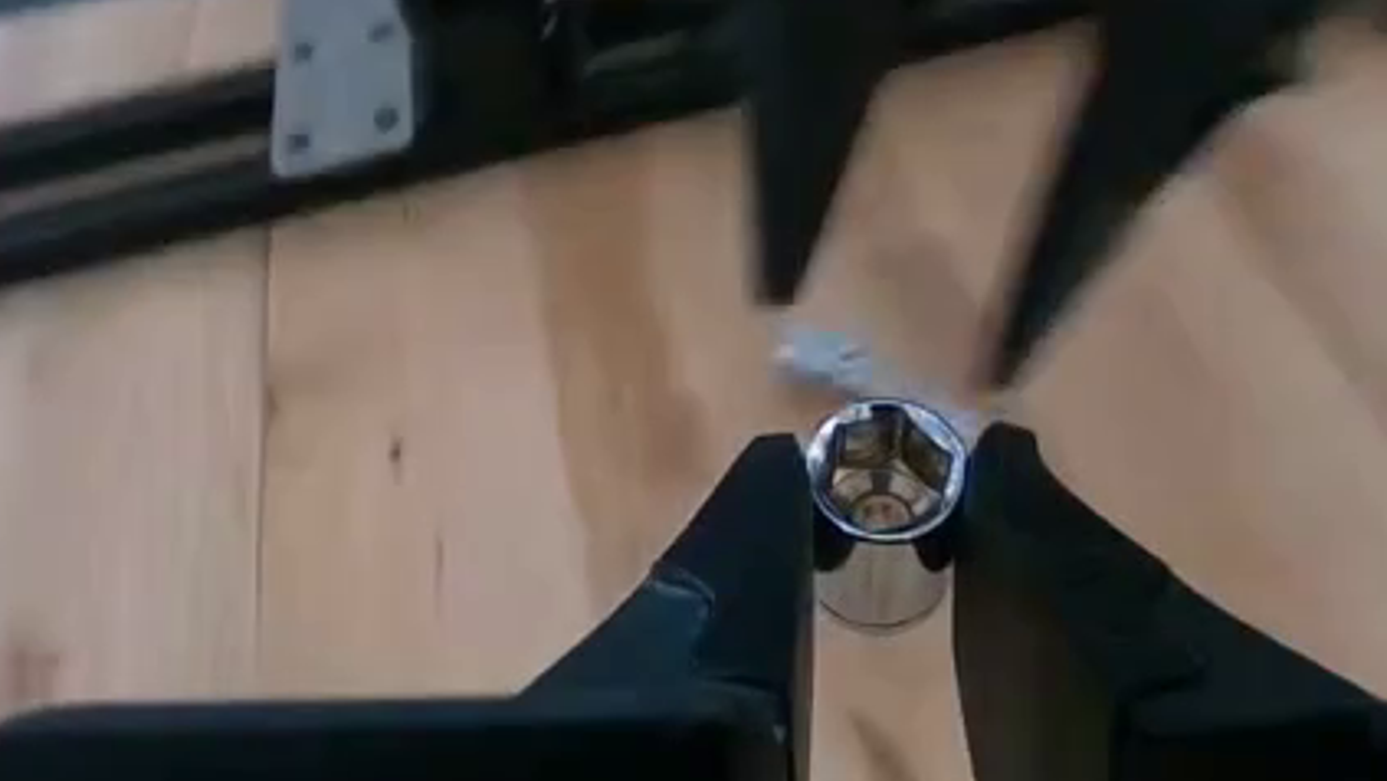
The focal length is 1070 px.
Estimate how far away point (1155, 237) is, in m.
0.335
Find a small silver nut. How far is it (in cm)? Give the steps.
Pixel: (883, 451)
Endpoints: (886, 401), (886, 628)
Apparent size = 628 − 401 = 227 px
Physical size ≈ 2.3 cm
Depth = focal length × physical size / apparent size = 1070 × 2.3 / 227 = 10.8 cm
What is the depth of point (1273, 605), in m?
0.256
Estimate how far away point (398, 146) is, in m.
0.361
